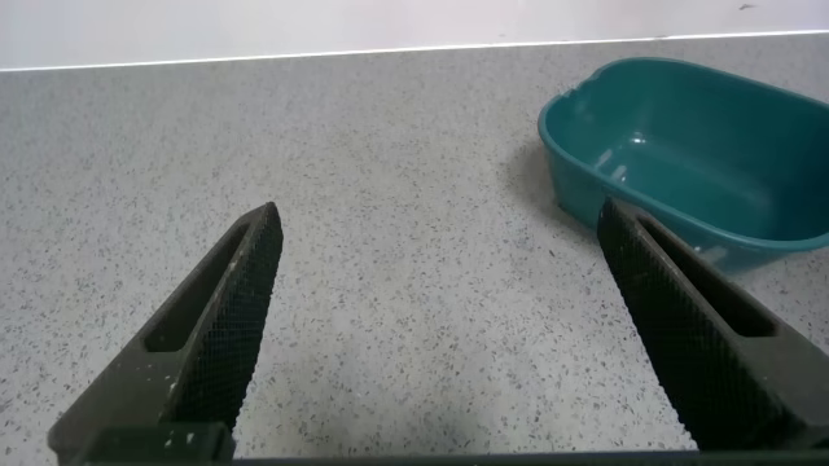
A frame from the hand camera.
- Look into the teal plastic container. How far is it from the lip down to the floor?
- 7.6cm.
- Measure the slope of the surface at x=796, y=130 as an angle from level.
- 65 degrees.
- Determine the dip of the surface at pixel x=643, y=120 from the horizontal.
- 69 degrees.
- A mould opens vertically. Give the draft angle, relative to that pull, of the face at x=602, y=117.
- 25 degrees.
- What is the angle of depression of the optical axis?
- 46 degrees.
